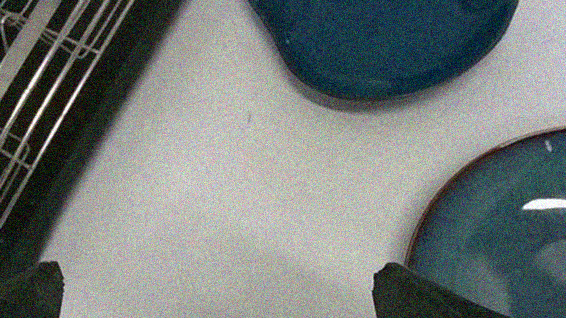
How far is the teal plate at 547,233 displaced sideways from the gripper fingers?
20.1 centimeters to the right

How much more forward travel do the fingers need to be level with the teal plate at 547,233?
10.8 centimeters

